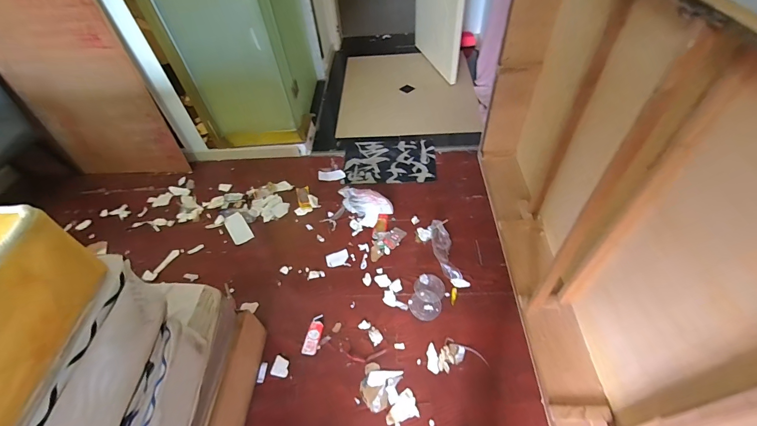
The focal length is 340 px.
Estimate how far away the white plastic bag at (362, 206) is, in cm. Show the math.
Endpoints: (343, 206), (393, 206)
Real size ≈ 27.3 cm
Size in the image = 393 - 343 = 50 px
Distance = focal length · real size / size in the image = 340 · 27.3 / 50 = 185.6 cm
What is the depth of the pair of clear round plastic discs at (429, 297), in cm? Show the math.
Endpoints: (426, 273), (426, 321)
Real size ≈ 21.3 cm
Size in the image = 321 - 273 = 48 px
Distance = focal length · real size / size in the image = 340 · 21.3 / 48 = 150.9 cm
